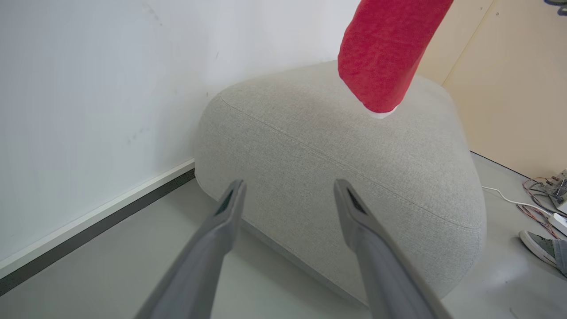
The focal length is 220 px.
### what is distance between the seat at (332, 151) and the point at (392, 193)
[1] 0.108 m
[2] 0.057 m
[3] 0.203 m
[1]

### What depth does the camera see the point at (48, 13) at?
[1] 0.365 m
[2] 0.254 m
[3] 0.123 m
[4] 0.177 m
[2]

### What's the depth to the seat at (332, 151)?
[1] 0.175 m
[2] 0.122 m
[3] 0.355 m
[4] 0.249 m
[3]

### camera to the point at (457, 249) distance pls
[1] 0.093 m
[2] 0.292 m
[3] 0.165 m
[2]

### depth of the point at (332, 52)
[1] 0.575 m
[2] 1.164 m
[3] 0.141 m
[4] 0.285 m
[2]

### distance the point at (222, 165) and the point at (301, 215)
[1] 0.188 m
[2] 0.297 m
[1]

